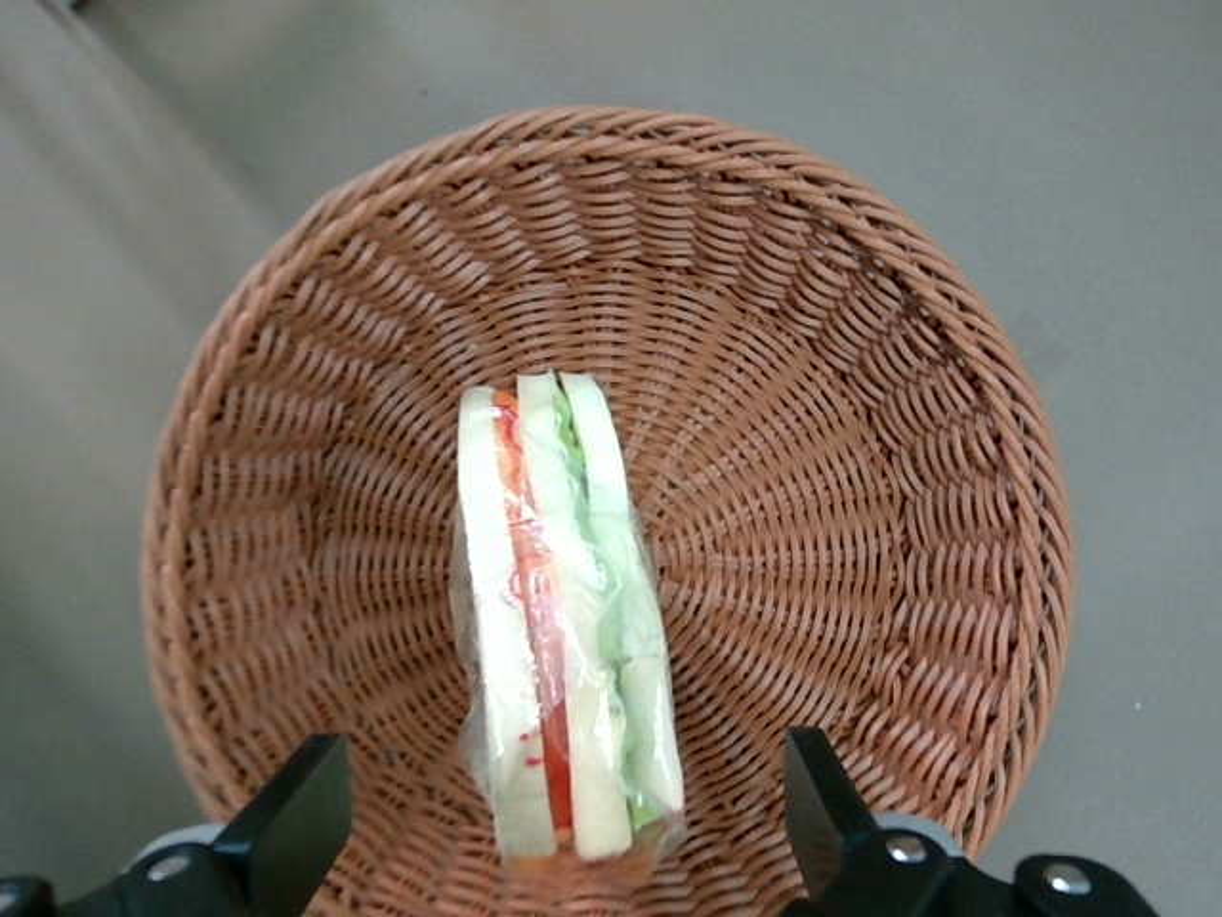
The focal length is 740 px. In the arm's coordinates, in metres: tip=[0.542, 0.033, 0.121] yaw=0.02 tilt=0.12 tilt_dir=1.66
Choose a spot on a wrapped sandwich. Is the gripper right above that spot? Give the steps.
Wrapped sandwich: pixel (560, 639)
Where the gripper would land: (566, 683)
Gap right in the picture ~ -0.002 m
Gap up in the picture ~ 0.008 m
Picture right, in the arm's axes = (cos(yaw), sin(yaw)) = (cos(0.02), sin(0.02)) = (1.000, 0.020)
Picture up, in the arm's axes = (-sin(yaw), cos(yaw)) = (-0.020, 1.000)
Move = gap right * picture right + gap up * picture up = -0.002 * (1.000, 0.020) + 0.008 * (-0.020, 1.000) = (-0.002, 0.008) m
New position = tip + move = (0.542, 0.033) + (-0.002, 0.008) = (0.540, 0.041) m
Distance to move = sqrt((-0.002)**2 + 0.008**2) = 0.008 m
Lined up (within 0.02 m)? 0.008 < 0.02, so yes
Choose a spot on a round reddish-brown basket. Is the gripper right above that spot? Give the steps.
Round reddish-brown basket: pixel (858, 459)
Where the gripper would land: (566, 683)
Gap right in the picture ~ 0.101 m
Gap up in the picture ~ 0.050 m
Picture right, in the arm's axes = (cos(yaw), sin(yaw)) = (cos(0.02), sin(0.02)) = (1.000, 0.020)
Picture up, in the arm's axes = (-sin(yaw), cos(yaw)) = (-0.020, 1.000)
Move = gap right * picture right + gap up * picture up = 0.101 * (1.000, 0.020) + 0.050 * (-0.020, 1.000) = (0.100, 0.052) m
New position = tip + move = (0.542, 0.033) + (0.100, 0.052) = (0.642, 0.085) m
Distance to move = sqrt(0.100**2 + 0.052**2) = 0.113 m
Lined up (within 0.02 m)? 0.113 >= 0.02, so no
